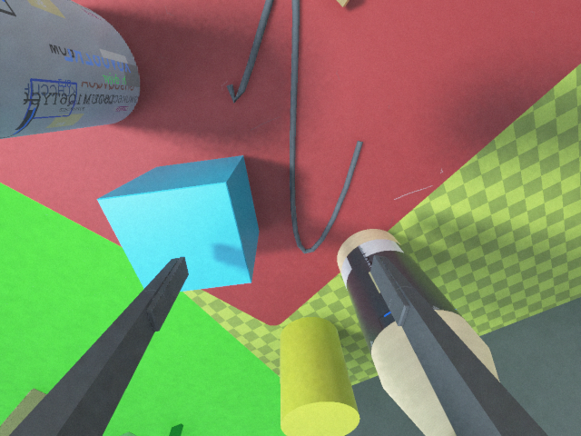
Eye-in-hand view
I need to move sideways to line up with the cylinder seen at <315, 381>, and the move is 22 millimeters to the right.
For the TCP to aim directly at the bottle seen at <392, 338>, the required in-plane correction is 50 millimeters to the right and 34 millimeters down.
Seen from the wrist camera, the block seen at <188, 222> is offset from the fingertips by 42 millimeters to the left.
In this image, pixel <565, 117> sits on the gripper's right.
